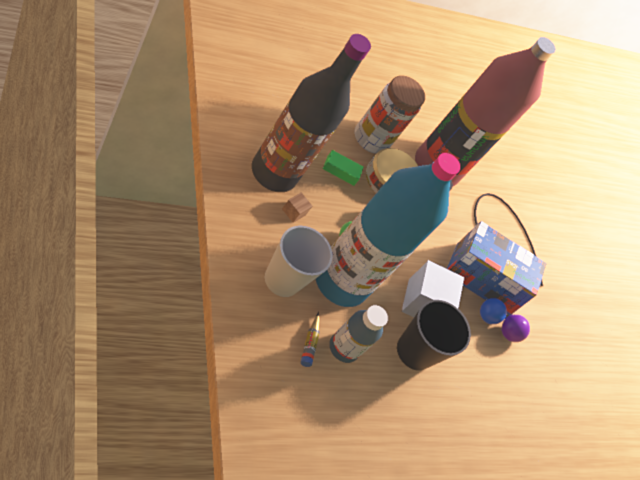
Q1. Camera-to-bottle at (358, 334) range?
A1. I'd say 4.2ft.

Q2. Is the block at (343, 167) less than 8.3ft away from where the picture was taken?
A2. Yes

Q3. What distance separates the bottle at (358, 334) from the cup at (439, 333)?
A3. About 0.5ft.

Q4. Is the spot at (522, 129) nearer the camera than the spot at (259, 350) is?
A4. No

